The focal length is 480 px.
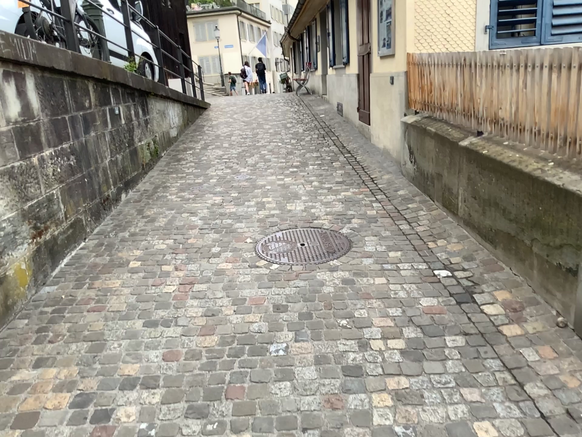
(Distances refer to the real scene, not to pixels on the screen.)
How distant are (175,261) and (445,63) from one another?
2674 millimetres

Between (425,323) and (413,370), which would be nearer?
(413,370)

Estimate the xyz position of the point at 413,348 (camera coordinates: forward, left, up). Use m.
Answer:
(2.39, -0.63, -0.64)

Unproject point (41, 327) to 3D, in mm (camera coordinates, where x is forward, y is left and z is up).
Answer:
(2758, 1400, -622)

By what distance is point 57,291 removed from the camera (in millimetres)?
3205

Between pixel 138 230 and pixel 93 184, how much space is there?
1.78 ft

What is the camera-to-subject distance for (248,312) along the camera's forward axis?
282cm

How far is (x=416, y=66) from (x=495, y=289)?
2.56 meters

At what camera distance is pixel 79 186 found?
151 inches

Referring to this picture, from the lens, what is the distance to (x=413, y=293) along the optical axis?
115 inches

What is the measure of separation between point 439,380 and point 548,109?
1590 millimetres

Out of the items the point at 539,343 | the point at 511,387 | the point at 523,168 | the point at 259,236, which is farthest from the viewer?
the point at 259,236

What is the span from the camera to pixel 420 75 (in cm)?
458

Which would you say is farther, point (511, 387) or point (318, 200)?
point (318, 200)

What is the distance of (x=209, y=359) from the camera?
7.82ft

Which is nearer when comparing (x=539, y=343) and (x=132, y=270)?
(x=539, y=343)

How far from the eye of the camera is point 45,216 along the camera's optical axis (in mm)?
3225

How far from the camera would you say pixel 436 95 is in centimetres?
423

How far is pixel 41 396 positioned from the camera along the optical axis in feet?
7.17

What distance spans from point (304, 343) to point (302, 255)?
3.81 ft

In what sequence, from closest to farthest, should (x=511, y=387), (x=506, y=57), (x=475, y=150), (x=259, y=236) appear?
(x=511, y=387) → (x=506, y=57) → (x=475, y=150) → (x=259, y=236)

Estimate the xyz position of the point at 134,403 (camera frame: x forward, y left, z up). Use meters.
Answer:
(2.11, 0.66, -0.80)

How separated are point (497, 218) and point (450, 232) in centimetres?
64
